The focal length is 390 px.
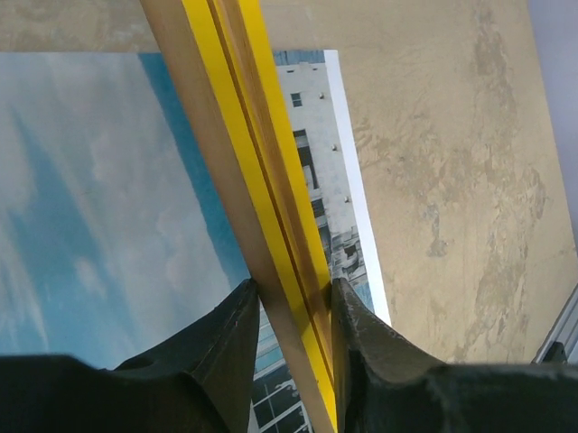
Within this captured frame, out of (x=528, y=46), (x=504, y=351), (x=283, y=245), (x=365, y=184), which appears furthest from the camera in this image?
(x=528, y=46)

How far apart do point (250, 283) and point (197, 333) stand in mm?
44

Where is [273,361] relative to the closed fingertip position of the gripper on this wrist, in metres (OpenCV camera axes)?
(-0.014, 0.072, 0.116)

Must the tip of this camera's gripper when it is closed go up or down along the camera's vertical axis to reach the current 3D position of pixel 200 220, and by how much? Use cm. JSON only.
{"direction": "up", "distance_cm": 2.4}

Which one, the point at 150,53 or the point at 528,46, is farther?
the point at 528,46

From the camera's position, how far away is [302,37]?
28.9 centimetres

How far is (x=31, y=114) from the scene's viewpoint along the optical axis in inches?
7.52

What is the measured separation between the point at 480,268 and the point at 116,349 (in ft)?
1.261

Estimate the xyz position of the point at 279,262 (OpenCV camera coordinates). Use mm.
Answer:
(-3, 15, 125)

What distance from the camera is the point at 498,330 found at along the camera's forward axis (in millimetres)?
452

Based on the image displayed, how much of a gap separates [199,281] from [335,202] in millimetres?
120

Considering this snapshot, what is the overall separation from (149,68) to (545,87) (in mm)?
599

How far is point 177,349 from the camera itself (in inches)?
3.17

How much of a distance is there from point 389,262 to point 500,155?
0.244 m

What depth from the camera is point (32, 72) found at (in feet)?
0.629

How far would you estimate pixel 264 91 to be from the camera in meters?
0.111

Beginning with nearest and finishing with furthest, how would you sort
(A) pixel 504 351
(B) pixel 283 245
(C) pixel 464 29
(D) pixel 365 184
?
(B) pixel 283 245 < (D) pixel 365 184 < (C) pixel 464 29 < (A) pixel 504 351

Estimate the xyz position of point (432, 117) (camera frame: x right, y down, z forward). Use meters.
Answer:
(0.145, -0.100, 0.384)

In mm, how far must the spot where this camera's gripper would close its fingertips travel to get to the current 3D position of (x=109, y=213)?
117

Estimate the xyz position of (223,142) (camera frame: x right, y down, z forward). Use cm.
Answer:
(-1.8, -2.1, 11.0)

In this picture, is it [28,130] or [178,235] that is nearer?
[28,130]

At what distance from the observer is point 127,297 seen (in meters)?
0.212

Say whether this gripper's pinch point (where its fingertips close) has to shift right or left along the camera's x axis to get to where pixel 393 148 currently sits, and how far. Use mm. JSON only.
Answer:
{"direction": "right", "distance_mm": 92}

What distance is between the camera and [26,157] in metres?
0.189

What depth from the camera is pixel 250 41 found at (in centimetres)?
10.5

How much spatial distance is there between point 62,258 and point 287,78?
181 mm

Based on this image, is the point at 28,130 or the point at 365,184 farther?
the point at 365,184
